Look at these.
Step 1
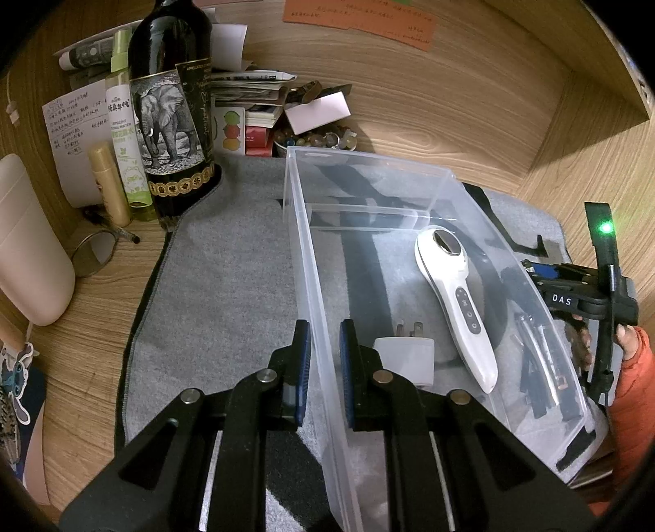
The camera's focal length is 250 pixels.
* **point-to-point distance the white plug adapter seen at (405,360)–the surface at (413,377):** 0.01m
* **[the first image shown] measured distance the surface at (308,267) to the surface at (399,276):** 0.13m
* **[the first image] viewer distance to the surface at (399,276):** 0.22m
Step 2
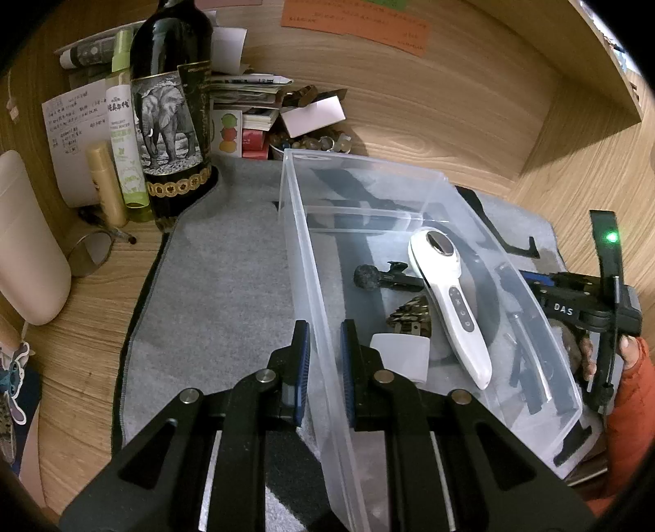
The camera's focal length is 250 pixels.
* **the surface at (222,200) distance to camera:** 0.23m
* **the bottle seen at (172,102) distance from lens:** 0.13m
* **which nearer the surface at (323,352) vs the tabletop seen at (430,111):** The surface at (323,352)
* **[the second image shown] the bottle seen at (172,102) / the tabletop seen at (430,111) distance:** 0.37m
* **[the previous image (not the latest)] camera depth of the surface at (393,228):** 0.26m
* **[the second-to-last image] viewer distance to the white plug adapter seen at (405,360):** 0.13m
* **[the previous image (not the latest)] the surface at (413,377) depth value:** 0.12m
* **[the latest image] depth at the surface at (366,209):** 0.25m
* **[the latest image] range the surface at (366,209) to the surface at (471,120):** 0.31m
